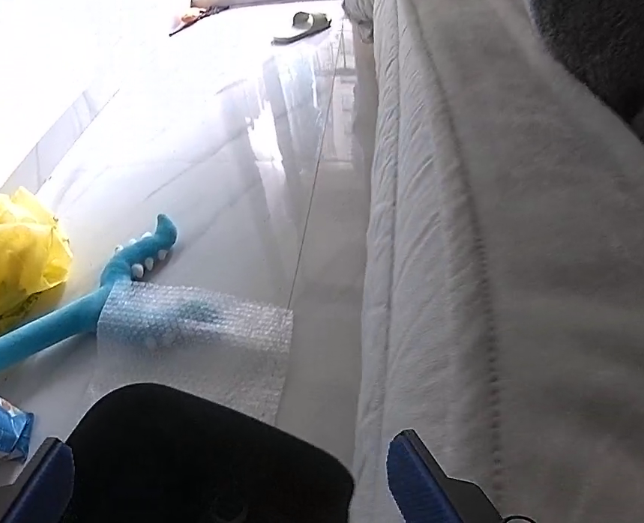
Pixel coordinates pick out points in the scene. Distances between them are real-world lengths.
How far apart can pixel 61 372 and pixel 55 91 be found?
0.835m

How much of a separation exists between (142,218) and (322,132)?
441mm

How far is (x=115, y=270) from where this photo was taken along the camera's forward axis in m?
0.731

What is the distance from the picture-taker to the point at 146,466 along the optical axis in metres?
0.361

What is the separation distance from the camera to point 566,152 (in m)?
0.211

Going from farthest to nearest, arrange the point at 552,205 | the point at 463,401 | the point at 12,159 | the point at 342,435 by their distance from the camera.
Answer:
1. the point at 12,159
2. the point at 342,435
3. the point at 552,205
4. the point at 463,401

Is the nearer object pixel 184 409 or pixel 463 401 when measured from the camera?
pixel 463 401

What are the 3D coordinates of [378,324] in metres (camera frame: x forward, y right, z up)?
(0.253, 0.032, -0.034)

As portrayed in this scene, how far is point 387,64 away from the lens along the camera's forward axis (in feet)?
1.679

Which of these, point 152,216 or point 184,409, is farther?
point 152,216

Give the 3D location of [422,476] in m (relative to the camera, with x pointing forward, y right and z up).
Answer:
(0.093, 0.024, -0.047)

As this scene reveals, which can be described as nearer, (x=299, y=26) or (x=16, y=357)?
(x=16, y=357)

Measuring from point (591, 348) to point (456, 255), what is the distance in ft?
0.220

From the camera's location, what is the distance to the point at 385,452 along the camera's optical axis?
0.181 metres

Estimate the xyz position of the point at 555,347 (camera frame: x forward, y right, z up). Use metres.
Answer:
(0.141, 0.081, -0.026)

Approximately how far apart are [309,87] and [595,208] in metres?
1.103

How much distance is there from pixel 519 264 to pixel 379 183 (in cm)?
20.8

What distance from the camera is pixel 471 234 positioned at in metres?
0.187

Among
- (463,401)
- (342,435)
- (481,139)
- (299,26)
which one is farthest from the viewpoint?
(299,26)

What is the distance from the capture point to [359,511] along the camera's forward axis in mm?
184

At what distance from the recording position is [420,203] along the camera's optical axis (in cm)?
24.8

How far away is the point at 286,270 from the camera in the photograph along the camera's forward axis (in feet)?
2.483

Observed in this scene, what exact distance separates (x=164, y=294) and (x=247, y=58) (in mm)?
976
